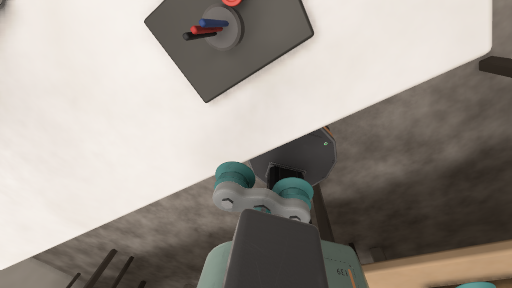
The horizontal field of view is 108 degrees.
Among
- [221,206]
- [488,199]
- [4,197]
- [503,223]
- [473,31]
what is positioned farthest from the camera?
[503,223]

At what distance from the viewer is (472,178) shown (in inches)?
56.44

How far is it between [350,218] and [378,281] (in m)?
0.94

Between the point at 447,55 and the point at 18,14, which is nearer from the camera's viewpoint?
the point at 447,55

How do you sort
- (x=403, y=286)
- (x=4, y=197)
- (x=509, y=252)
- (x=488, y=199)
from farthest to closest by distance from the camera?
(x=488, y=199), (x=403, y=286), (x=4, y=197), (x=509, y=252)

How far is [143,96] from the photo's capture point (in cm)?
47.2

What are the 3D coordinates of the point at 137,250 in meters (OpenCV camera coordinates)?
(-1.615, 1.452, 2.546)

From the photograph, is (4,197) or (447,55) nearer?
(447,55)

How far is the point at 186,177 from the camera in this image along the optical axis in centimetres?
61.2

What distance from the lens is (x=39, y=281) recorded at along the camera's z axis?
296.2cm

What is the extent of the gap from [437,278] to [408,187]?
0.84 m

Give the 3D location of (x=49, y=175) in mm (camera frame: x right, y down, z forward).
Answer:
(-741, 113, 670)

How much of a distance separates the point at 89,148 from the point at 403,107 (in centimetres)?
160.5

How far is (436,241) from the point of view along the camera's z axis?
1.87m

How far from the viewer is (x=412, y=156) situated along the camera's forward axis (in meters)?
1.38

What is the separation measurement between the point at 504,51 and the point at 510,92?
274mm

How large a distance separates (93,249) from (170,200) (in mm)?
1855

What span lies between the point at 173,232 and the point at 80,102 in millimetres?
2144

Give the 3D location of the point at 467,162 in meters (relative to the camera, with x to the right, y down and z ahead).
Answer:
(1.544, 0.135, 1.364)

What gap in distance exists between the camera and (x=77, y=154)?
1.974ft

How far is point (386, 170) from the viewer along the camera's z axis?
1.47m

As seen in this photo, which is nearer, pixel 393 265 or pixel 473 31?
pixel 473 31

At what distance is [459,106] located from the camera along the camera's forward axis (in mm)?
1160
